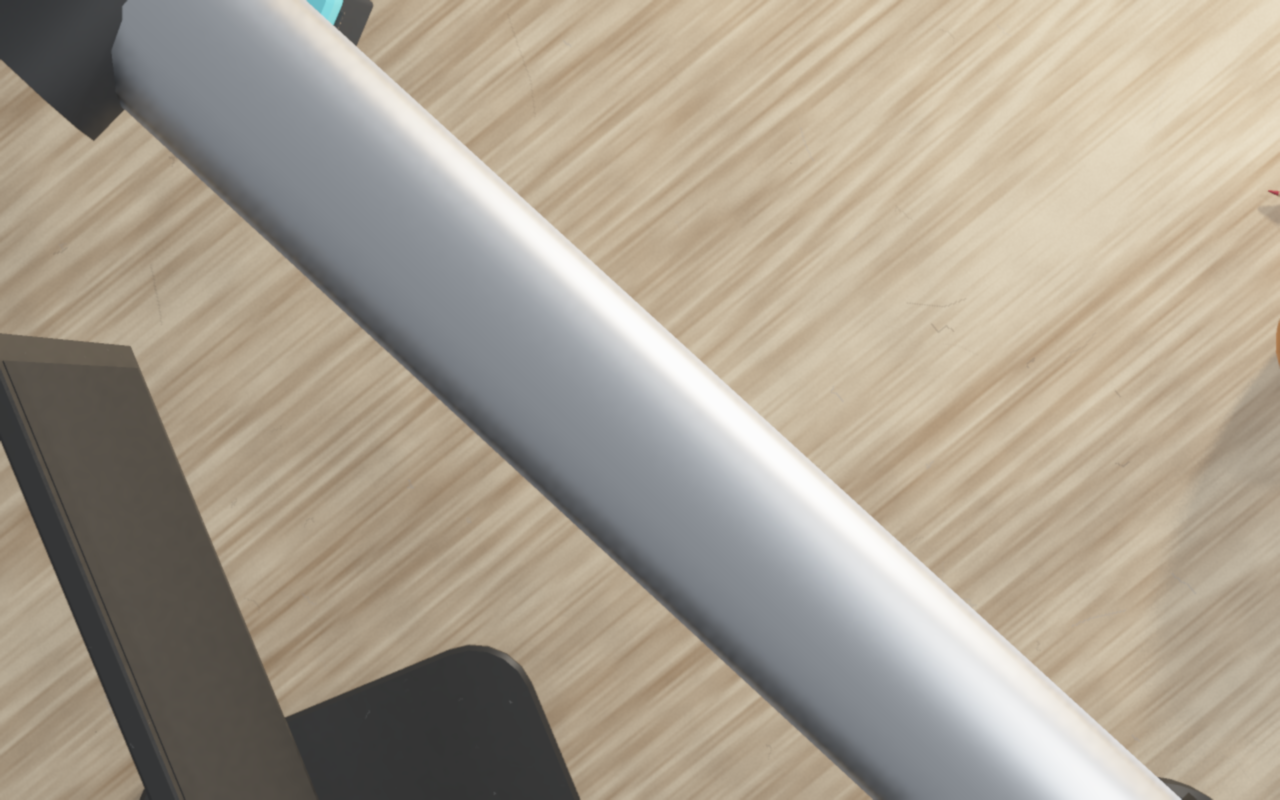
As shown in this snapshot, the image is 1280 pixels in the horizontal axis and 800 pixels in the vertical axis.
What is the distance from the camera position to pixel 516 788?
62.51 inches

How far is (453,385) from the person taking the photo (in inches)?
41.68

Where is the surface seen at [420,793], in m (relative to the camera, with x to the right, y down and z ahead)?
(-0.087, 0.157, 1.588)

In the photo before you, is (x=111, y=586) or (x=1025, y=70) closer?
(x=111, y=586)

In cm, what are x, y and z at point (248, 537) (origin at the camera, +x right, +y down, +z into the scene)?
(-15.7, 5.5, 159.8)

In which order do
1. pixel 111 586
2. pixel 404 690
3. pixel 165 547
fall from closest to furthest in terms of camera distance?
pixel 111 586 → pixel 165 547 → pixel 404 690

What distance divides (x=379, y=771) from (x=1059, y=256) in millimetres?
341

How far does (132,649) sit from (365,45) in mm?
492

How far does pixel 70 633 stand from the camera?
1598mm

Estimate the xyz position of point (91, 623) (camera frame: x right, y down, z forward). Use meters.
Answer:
(-0.156, 0.063, 1.130)

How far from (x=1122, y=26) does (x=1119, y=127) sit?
0.133ft

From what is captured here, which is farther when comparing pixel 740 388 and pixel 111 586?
pixel 740 388

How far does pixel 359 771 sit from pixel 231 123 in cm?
57.4

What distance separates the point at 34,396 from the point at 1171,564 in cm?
58.4

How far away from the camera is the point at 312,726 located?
62.51 inches

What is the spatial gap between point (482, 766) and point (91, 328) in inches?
9.26

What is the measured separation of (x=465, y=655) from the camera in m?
1.588

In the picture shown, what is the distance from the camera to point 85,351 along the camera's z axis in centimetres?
132.5

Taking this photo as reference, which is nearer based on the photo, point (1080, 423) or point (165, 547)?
point (165, 547)

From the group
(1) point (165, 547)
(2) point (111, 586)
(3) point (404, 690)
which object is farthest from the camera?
(3) point (404, 690)

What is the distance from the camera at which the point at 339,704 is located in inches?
62.51

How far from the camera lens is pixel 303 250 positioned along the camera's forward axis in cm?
106.5

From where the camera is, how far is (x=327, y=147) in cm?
105.4
